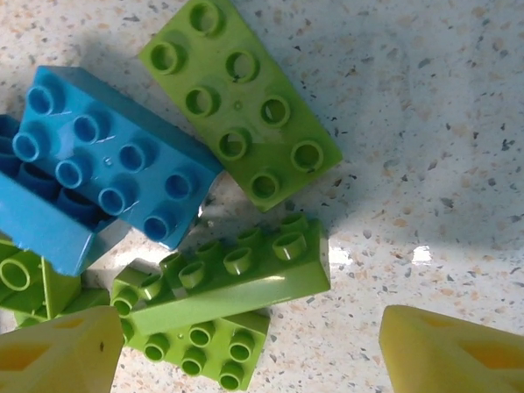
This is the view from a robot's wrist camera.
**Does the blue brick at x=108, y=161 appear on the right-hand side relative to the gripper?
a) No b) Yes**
a

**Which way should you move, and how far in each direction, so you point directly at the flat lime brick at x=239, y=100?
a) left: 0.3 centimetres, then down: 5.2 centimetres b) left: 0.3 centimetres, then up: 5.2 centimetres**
b

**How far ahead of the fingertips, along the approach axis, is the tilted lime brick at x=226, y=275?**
1.3 centimetres

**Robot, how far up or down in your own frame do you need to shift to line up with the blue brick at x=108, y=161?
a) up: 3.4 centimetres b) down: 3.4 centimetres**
a

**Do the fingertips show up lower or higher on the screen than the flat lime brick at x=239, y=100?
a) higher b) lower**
b

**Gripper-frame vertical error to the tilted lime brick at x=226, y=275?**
up: 0.5 centimetres

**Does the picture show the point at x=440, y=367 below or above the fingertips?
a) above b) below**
b

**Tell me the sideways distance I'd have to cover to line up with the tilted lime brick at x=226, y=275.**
left: 0.7 centimetres

